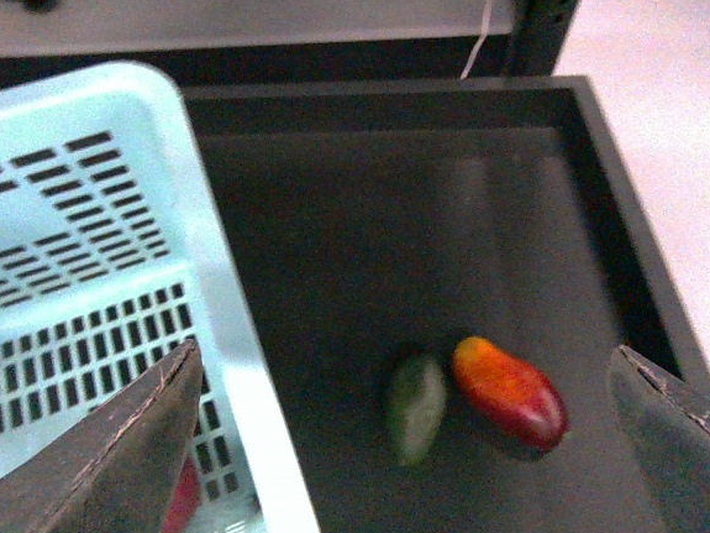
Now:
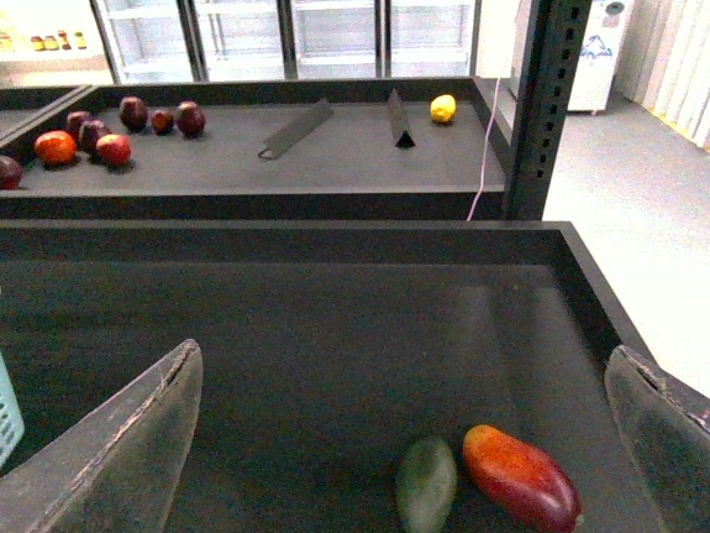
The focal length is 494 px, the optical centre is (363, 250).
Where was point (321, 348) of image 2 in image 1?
[302, 242]
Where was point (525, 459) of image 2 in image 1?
[517, 380]
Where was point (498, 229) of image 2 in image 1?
[500, 89]
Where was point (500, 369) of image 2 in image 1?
[495, 261]
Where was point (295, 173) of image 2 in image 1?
[258, 6]
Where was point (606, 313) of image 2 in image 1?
[617, 203]
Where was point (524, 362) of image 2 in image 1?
[520, 252]
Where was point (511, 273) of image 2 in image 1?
[512, 140]
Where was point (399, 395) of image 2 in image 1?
[387, 296]
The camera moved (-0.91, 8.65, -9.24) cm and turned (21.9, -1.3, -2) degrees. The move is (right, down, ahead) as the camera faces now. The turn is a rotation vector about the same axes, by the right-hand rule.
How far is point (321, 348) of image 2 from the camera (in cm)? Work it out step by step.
Same point in image 1: (302, 242)
Lens distortion: small
Without the rotation = (302, 242) rotated by (-21.9, 1.3, 2) degrees = (306, 437)
Disparity in y = 437 − 348 = 89 px
Pixels from centre = 437 − 250 = 187 px
Depth = (focal length × move down − pixels from centre × move ahead) / disparity = (494 × 8.65 − 187 × (-9.24)) / 89 = (4273.1 − (-1727.88)) / 89 = 6000.98 / 89 = 67.4 cm
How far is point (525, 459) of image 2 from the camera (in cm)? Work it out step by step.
Same point in image 1: (517, 380)
Lens distortion: small
Without the rotation = (517, 380) rotated by (-21.9, 1.3, 2) degrees = (554, 627)
Disparity in y = 627 − 459 = 168 px
Pixels from centre = 627 − 250 = 377 px
Depth = (focal length × move down − pixels from centre × move ahead) / disparity = (494 × 8.65 − 377 × (-9.24)) / 168 = (4273.1 − (-3483.48)) / 168 = 7756.58 / 168 = 46.2 cm
